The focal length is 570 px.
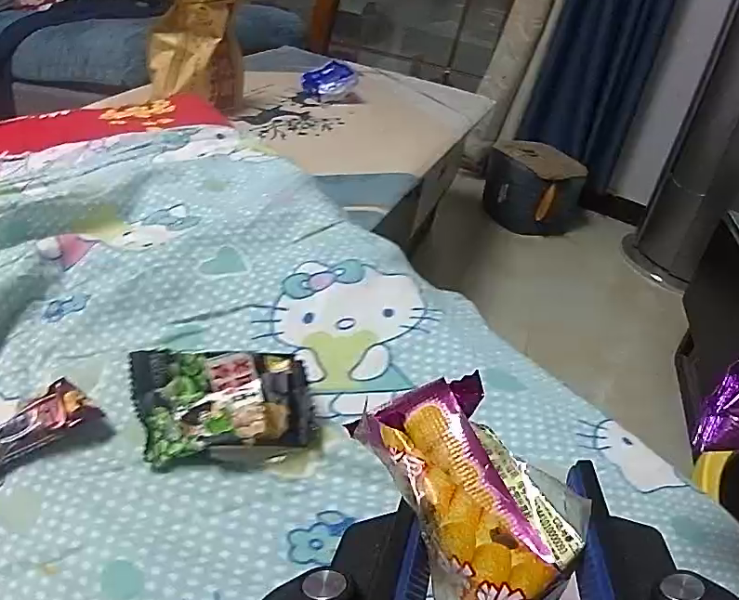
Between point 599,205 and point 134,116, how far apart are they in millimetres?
1931

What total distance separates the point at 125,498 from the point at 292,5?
8.481 ft

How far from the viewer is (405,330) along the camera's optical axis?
312 millimetres

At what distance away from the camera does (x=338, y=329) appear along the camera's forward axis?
30.7cm

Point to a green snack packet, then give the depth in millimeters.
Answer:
(220, 410), 229 millimeters

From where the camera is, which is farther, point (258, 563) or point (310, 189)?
point (310, 189)

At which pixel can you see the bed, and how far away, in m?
(42, 563), 0.171 m

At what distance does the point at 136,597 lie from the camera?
169 mm

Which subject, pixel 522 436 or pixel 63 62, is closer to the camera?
pixel 522 436

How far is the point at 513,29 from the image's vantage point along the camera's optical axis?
1.813 meters

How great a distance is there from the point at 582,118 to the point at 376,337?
6.049ft

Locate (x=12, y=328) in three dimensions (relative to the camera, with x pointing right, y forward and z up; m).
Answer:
(-0.195, 0.264, -0.011)

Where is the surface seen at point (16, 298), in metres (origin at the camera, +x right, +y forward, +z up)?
(-0.195, 0.267, 0.004)

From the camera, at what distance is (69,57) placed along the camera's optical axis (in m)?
1.515

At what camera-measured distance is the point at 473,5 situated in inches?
84.37

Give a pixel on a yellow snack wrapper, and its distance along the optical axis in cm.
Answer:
(480, 517), 9.1 cm

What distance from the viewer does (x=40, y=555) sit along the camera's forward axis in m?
0.173

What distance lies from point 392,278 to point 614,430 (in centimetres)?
15.8

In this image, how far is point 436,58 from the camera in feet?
7.562

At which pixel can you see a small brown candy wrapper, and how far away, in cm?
(19,437), 20.3 cm

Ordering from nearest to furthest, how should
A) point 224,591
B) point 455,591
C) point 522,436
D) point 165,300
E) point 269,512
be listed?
point 455,591 < point 224,591 < point 269,512 < point 522,436 < point 165,300
